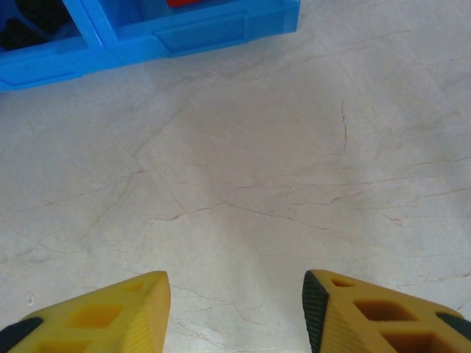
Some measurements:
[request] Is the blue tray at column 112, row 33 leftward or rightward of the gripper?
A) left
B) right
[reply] A)
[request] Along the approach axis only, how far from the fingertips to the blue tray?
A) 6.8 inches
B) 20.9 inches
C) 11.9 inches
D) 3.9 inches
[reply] A)
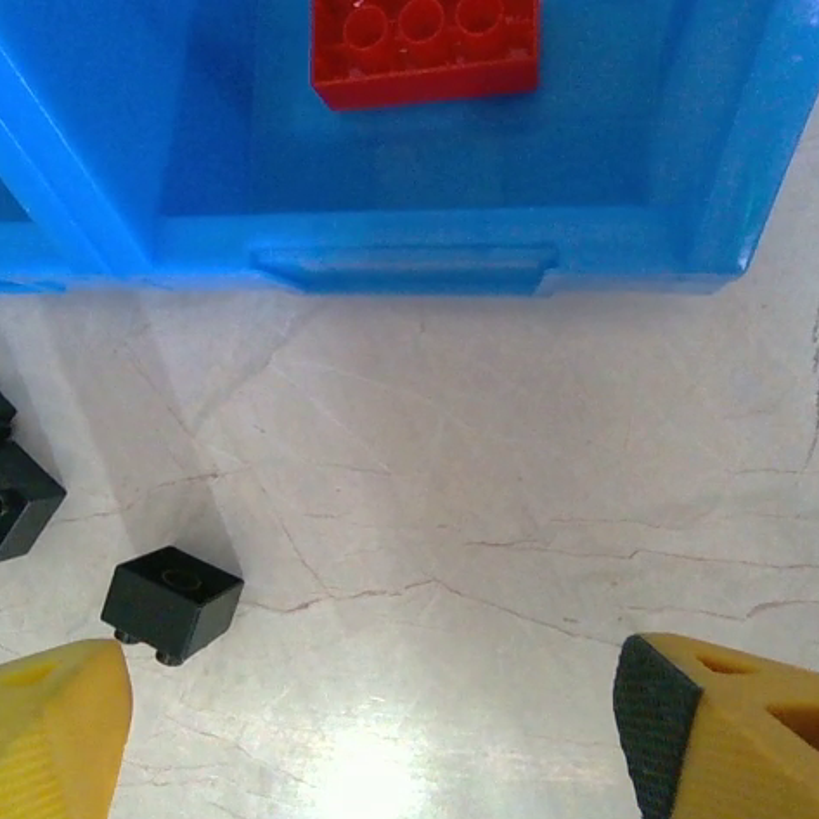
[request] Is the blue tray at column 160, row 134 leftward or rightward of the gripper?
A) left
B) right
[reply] A)
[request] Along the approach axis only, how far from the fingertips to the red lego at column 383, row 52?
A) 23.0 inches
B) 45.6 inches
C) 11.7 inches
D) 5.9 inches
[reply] D)
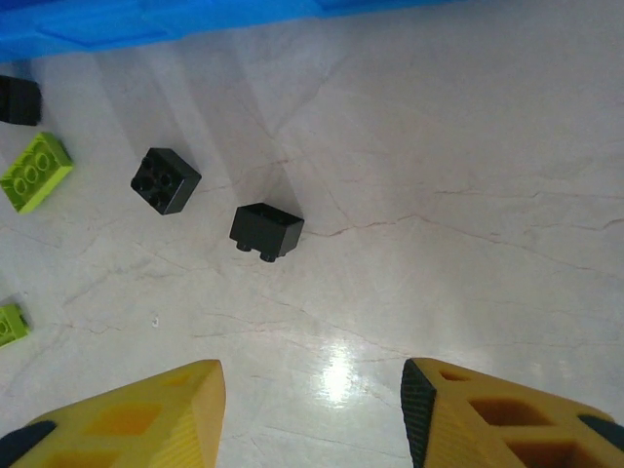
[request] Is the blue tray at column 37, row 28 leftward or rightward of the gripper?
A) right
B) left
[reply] B)
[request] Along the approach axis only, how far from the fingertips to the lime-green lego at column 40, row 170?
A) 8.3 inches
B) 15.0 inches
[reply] A)
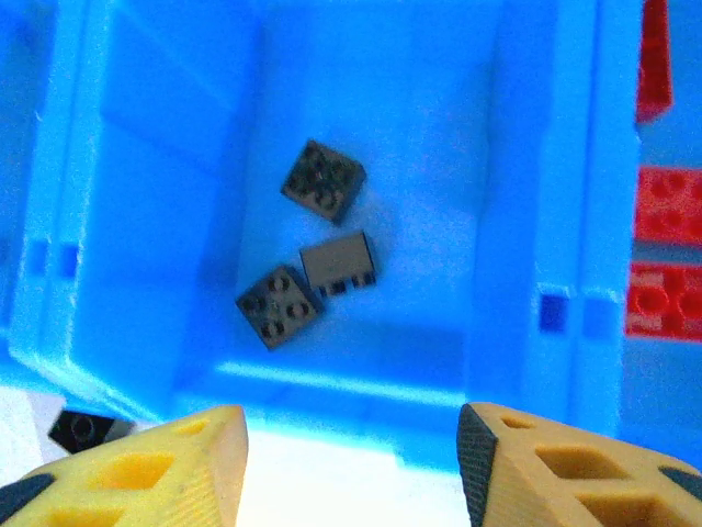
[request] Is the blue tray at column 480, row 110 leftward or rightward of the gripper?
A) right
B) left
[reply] A)
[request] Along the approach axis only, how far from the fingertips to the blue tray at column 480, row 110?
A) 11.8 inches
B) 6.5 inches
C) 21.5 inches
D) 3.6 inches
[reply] B)
